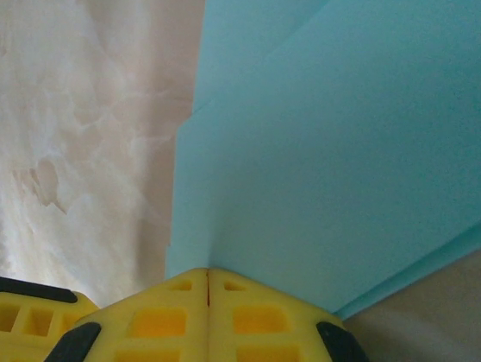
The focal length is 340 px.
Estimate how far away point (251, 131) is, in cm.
7.5
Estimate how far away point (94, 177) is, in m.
0.136
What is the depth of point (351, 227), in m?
0.063
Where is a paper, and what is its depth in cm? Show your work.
Location: (328, 169)
Opposite edges: (324, 6), (324, 307)
Span in the image = 307 - 6 = 301 px
Actual span ≈ 5.9 cm
Distance from the camera = focal length × actual span / span in the image = 340 × 5.9 / 301 = 6.7 cm
